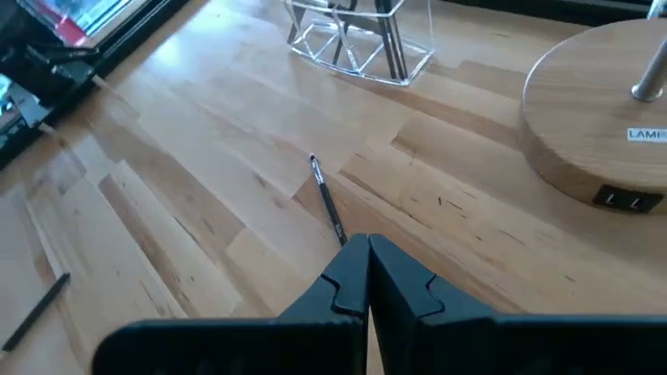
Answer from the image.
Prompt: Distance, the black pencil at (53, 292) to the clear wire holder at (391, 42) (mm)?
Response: About 422 mm.

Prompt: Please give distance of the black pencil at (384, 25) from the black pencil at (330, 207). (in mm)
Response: About 166 mm.

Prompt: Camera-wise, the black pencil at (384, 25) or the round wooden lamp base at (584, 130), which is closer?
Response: The round wooden lamp base.

